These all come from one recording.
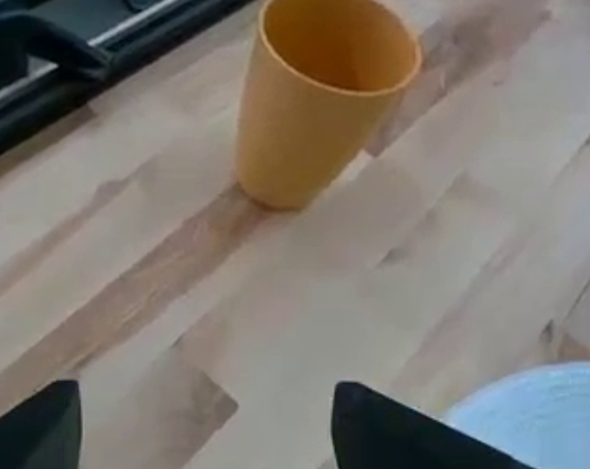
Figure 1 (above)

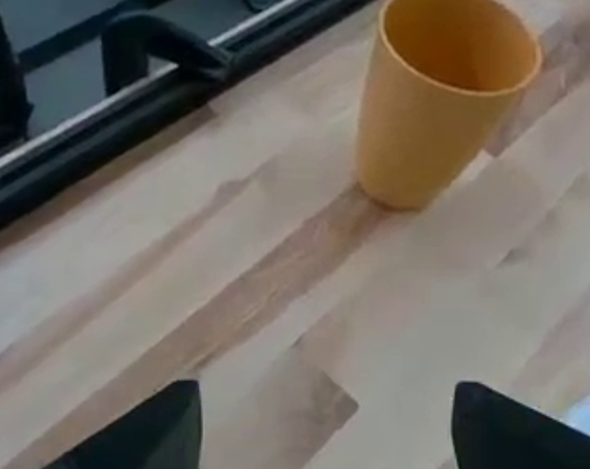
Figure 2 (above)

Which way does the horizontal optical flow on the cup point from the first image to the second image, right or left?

right

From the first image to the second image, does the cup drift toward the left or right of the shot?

right

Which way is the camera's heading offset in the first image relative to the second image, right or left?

right

